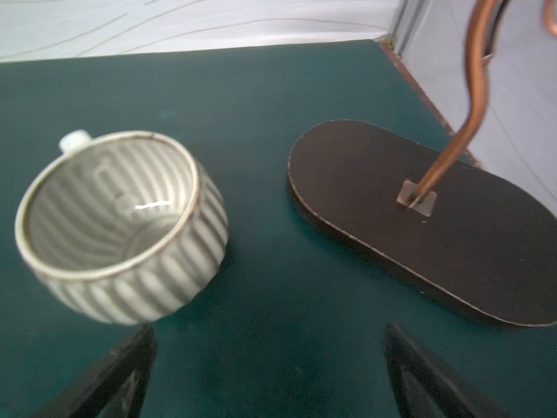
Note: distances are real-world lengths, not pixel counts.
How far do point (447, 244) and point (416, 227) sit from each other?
0.91 inches

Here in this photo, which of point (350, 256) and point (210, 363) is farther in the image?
point (350, 256)

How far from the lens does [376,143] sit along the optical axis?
23.8cm

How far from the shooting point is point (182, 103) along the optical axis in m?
0.283

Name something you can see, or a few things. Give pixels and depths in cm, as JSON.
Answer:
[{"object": "striped cup", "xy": [119, 232], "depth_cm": 16.4}]

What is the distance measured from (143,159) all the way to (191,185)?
0.052m

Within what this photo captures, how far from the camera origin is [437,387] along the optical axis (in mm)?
69

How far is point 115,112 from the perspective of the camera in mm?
264

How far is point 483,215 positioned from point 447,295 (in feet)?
0.251

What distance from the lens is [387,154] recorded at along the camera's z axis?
9.05 inches

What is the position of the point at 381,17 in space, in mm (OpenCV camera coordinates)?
(169, -297, 402)

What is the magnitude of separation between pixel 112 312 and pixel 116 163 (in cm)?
9.0

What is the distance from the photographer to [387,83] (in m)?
0.337

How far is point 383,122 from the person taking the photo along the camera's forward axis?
0.949 feet

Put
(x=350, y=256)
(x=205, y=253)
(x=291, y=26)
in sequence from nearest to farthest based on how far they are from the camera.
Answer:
(x=205, y=253) → (x=350, y=256) → (x=291, y=26)

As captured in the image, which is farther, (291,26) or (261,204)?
(291,26)

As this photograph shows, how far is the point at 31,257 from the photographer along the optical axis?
99 millimetres

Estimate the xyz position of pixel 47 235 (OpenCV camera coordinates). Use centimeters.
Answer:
(-12.7, 1.3, 11.8)
